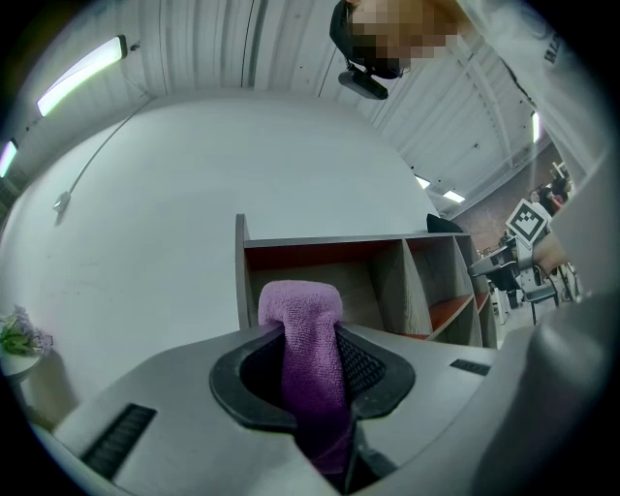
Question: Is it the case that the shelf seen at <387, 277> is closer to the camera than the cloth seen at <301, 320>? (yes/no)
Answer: No

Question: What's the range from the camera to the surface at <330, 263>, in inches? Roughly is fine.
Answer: Looks like 14 inches.

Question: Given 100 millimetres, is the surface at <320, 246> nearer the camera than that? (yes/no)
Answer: No

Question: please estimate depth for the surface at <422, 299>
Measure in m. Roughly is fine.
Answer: Roughly 0.24 metres from the viewpoint.

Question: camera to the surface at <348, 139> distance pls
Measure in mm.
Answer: Somewhere near 713 millimetres.

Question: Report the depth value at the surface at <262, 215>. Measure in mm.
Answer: Looks like 373 millimetres.

